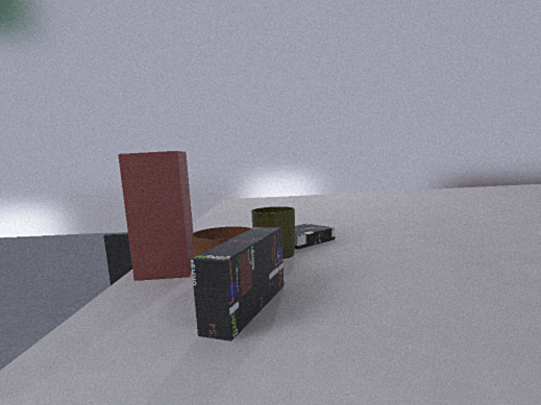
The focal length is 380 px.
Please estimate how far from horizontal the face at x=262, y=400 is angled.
0 degrees
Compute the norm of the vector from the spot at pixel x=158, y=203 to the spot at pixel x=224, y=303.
17.9 cm
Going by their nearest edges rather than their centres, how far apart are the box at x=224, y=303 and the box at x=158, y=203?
8.3 cm
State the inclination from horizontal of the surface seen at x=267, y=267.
90 degrees
